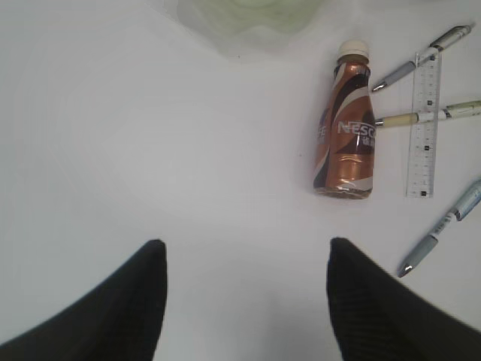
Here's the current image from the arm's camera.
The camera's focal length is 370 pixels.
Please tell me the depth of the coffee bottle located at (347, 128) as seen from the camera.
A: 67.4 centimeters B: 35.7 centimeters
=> B
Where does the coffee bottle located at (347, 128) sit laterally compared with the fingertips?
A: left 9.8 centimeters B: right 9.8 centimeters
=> B
